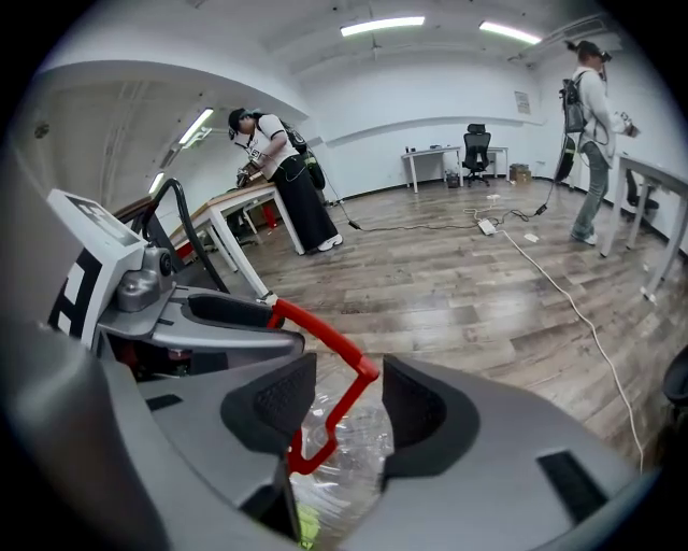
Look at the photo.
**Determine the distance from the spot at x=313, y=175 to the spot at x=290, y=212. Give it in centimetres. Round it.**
41 centimetres.

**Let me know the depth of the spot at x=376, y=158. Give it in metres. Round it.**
3.17 metres.

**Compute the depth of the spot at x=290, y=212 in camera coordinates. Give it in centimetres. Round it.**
136 centimetres.

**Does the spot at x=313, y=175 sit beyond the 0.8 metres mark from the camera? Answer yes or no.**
Yes.

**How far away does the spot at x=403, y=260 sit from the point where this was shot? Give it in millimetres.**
1054 millimetres.

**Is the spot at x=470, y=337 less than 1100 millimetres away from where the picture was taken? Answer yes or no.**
Yes.

